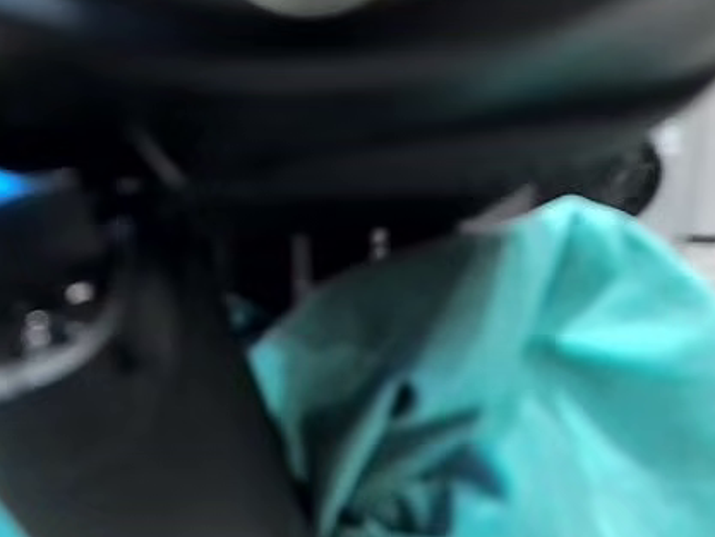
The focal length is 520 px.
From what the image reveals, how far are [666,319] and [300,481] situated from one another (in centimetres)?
7.2

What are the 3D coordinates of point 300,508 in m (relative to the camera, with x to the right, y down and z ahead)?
(-0.008, 0.036, 0.074)

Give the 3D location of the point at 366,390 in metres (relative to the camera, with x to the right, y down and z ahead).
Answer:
(0.001, 0.018, 0.076)

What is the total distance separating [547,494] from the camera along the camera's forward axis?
8.5cm

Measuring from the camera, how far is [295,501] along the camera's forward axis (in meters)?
0.07

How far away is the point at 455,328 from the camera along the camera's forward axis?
0.08 meters

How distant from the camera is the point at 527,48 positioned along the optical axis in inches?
1.91

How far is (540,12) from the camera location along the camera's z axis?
4.7 centimetres

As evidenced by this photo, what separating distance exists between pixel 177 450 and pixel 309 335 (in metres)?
0.03

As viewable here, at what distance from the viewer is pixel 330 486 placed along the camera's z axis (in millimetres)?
75

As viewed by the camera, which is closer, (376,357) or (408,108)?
(408,108)

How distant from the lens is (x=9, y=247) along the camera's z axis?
0.05 m

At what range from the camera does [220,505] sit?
0.06 meters

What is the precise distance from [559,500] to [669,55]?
6.8 cm

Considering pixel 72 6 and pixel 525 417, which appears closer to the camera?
pixel 72 6

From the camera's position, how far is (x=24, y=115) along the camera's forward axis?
0.05 metres

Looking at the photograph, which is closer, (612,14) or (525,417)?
(612,14)

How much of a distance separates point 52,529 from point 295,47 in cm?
5.7

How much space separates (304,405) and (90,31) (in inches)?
2.13

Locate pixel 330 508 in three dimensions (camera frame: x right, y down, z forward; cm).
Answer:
(-0.4, 3.7, 7.6)

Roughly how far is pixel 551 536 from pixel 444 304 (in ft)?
0.15
